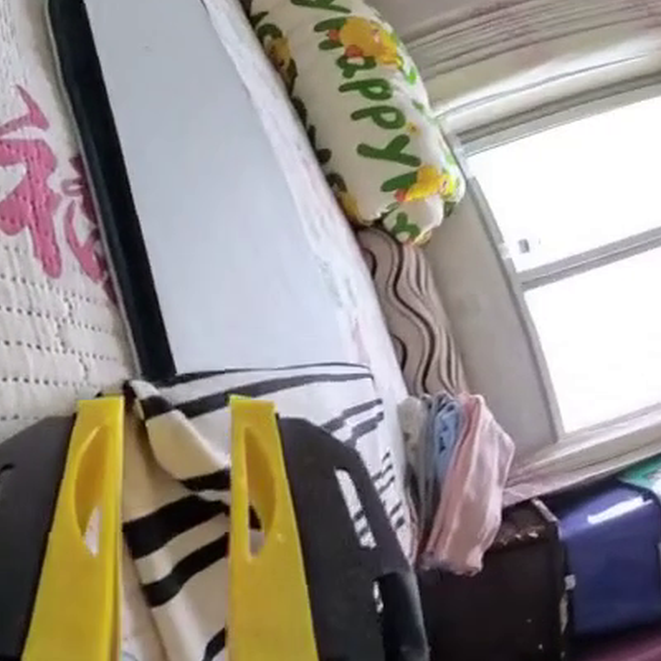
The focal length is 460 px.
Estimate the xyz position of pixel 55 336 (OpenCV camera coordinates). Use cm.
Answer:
(-10.3, 0.0, 15.5)

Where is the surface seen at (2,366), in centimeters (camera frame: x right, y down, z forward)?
(-10.6, 1.0, 12.4)

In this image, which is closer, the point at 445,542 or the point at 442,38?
the point at 445,542

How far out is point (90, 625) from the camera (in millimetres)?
54

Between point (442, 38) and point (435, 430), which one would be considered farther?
point (442, 38)

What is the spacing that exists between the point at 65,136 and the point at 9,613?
9.30 inches

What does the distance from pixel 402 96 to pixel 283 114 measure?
62.1 centimetres

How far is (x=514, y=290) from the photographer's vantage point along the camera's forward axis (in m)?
1.978

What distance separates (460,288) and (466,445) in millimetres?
1062

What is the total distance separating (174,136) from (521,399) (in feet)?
6.034

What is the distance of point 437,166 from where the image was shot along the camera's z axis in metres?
1.565

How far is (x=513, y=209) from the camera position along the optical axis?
86.10 inches

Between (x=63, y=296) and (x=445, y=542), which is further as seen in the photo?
(x=445, y=542)

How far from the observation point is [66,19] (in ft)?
0.807

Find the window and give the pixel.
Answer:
(637, 240)

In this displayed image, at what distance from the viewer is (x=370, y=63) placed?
5.000 feet

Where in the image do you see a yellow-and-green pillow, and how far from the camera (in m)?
[362,101], 1.506 m

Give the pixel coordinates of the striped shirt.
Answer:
[184,547]

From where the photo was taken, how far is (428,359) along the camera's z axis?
1655 millimetres

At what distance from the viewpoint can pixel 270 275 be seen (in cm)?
41.4
